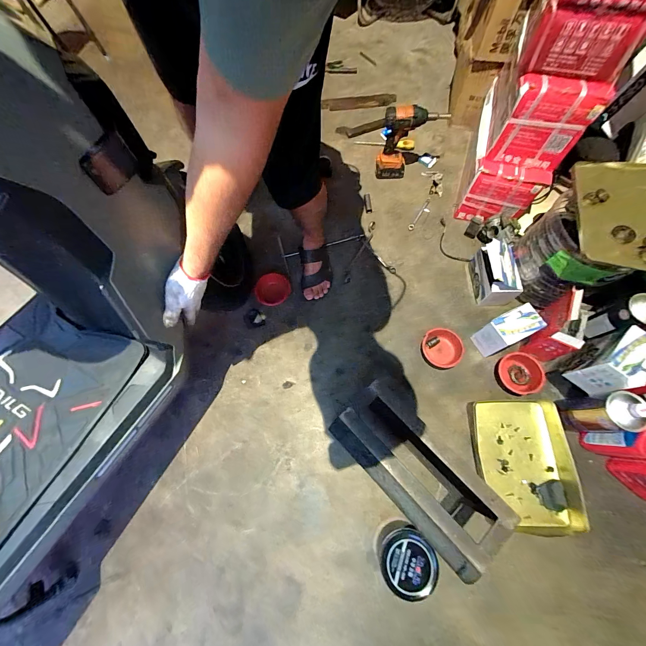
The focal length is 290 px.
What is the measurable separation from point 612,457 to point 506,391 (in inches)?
10.89

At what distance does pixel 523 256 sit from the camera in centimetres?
89.3

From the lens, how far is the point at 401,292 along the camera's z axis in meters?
0.997

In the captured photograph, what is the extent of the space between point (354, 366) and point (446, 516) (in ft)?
1.525

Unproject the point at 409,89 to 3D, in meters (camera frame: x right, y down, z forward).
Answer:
(0.442, -1.190, 1.452)

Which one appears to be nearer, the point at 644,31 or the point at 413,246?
the point at 644,31

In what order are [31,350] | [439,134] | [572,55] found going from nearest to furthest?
[31,350]
[572,55]
[439,134]

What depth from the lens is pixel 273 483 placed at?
2.632 feet

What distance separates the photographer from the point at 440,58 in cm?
149.9

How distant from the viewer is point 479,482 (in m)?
0.558

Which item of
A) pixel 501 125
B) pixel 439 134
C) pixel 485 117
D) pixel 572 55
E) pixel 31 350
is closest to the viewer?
pixel 31 350

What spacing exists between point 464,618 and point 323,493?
0.447 meters

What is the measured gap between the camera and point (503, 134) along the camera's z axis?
32.45 inches

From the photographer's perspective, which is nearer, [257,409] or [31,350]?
[31,350]

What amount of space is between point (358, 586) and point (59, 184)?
980 millimetres

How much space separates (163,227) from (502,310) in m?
1.022

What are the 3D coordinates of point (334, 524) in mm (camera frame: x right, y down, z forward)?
(31, 542, 768)

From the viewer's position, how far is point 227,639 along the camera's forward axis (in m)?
0.701

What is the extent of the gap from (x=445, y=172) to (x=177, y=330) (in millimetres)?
1188

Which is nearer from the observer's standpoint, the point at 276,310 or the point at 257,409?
the point at 257,409

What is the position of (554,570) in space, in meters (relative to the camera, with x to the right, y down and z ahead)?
(0.629, 0.672, 0.774)

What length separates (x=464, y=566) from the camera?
19.94 inches

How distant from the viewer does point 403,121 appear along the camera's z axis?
100.3 centimetres
